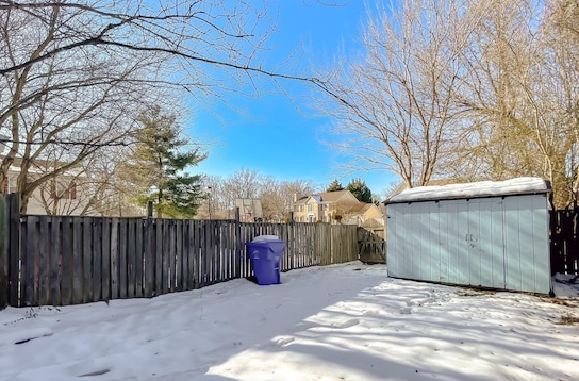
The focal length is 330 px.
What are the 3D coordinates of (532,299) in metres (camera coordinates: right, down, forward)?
(3.81, 1.72, 5.32)

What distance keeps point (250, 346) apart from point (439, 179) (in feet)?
31.2

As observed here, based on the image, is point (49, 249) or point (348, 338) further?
point (49, 249)

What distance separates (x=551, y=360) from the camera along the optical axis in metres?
2.73

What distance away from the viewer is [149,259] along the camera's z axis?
16.7 ft

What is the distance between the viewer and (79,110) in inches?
302

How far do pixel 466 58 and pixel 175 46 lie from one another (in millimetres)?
8483

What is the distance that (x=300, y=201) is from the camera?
44298 mm

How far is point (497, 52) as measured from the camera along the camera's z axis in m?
8.28

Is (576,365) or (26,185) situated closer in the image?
(576,365)

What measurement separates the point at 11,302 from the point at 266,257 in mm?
4037

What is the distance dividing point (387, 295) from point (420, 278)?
2.06m

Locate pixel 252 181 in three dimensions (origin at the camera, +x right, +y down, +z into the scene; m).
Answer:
(-4.43, -1.04, 39.32)

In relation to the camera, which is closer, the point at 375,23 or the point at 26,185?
the point at 26,185

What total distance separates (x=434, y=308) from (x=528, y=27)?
7.07m

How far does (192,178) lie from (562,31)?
1691cm

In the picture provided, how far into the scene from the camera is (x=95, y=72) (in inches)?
233

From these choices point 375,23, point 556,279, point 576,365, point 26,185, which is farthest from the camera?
point 375,23

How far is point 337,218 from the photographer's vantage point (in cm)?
2721

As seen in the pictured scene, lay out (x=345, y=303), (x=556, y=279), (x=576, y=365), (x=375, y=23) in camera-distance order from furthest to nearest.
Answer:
(x=375, y=23), (x=556, y=279), (x=345, y=303), (x=576, y=365)

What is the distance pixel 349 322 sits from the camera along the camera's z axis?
12.2 ft

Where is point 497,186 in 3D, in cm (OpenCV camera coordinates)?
(382, -6, 625)

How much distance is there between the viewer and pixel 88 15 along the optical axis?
465 centimetres
